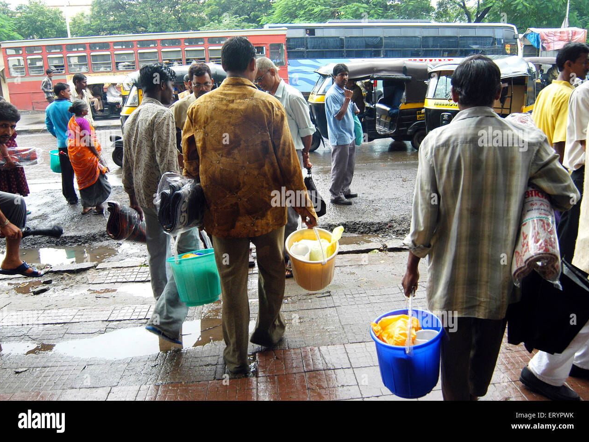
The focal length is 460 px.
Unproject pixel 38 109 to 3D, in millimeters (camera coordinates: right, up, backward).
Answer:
(-13867, 6050, -24839)

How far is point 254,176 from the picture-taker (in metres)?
2.78

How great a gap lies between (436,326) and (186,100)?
363 cm

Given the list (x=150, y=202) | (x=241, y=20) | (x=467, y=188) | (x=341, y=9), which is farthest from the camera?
(x=241, y=20)

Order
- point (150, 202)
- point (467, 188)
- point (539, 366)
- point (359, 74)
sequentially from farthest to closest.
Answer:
point (359, 74) → point (150, 202) → point (539, 366) → point (467, 188)

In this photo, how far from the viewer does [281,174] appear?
2885 millimetres

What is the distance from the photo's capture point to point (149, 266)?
3.65m

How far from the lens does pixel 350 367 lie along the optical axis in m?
3.03

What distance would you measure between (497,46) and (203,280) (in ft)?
73.6

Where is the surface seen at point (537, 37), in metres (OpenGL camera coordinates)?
(12.92, 9.75, -24.31)

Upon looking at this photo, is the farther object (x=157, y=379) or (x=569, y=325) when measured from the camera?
(x=157, y=379)

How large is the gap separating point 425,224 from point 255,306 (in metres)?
2.30

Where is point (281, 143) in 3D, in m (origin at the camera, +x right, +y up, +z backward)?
(-0.08, 0.47, -2.81)

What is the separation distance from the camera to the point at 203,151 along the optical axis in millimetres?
2767

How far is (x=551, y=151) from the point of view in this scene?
6.42 ft

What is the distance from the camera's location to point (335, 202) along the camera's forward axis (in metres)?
7.06

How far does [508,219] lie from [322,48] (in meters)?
19.7

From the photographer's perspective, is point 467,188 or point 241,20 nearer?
point 467,188

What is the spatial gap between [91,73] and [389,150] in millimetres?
16021

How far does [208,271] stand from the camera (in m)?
3.30

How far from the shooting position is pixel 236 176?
108 inches

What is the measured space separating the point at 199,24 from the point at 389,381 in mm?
39494
